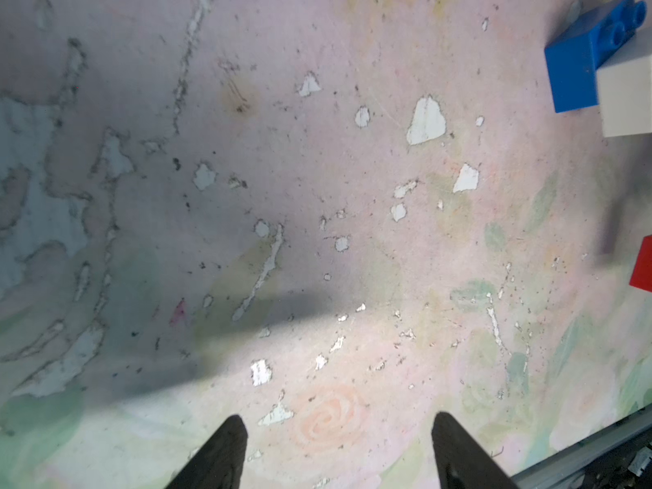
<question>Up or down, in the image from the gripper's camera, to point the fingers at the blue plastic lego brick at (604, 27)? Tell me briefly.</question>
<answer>Up, in the image.</answer>
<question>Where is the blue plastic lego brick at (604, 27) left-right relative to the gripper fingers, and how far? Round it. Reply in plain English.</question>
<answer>For the blue plastic lego brick at (604, 27): 12 cm to the right.</answer>
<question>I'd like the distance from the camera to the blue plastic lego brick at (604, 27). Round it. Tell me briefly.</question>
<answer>About 12 cm from the camera.</answer>
